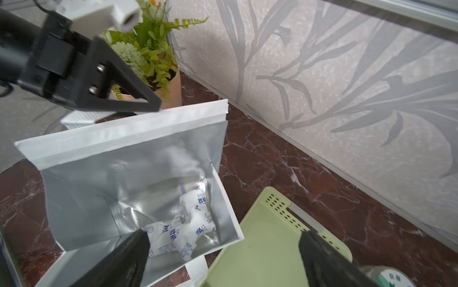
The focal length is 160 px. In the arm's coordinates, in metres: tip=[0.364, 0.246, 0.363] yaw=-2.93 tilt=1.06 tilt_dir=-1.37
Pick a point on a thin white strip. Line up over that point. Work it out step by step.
Thin white strip: at (51, 150)
Going straight down, the gripper lands at: (222, 255)
Offset right in the picture: about -0.184 m
Offset up in the picture: about 0.078 m
Picture right, in the arm's axes = (cos(yaw), sin(yaw)) = (cos(-2.93), sin(-2.93)) = (-0.978, -0.210)
Picture up, in the arm's axes = (-sin(yaw), cos(yaw)) = (0.210, -0.978)
Move = offset right * picture right + offset up * picture up = -0.184 * (-0.978, -0.210) + 0.078 * (0.210, -0.978) = (0.196, -0.038) m
Target = tip + move = (0.364, 0.246) + (0.196, -0.038) = (0.560, 0.208) m
Length of the move = sqrt(0.196^2 + (-0.038)^2) = 0.200 m
Lined up to begin with (within 0.02 m)? 0.200 >= 0.02, so no
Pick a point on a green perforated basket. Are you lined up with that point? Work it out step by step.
Green perforated basket: at (263, 261)
Going straight down, the gripper lands at: (222, 255)
Offset right in the picture: about 0.098 m
Offset up in the picture: about -0.011 m
Picture right, in the arm's axes = (cos(yaw), sin(yaw)) = (cos(-2.93), sin(-2.93)) = (-0.978, -0.210)
Picture up, in the arm's axes = (-sin(yaw), cos(yaw)) = (0.210, -0.978)
Move = offset right * picture right + offset up * picture up = 0.098 * (-0.978, -0.210) + (-0.011) * (0.210, -0.978) = (-0.098, -0.010) m
Target = tip + move = (0.364, 0.246) + (-0.098, -0.010) = (0.266, 0.236) m
Length of the move = sqrt((-0.098)^2 + (-0.010)^2) = 0.099 m
Lined up (within 0.02 m)? 0.099 >= 0.02, so no
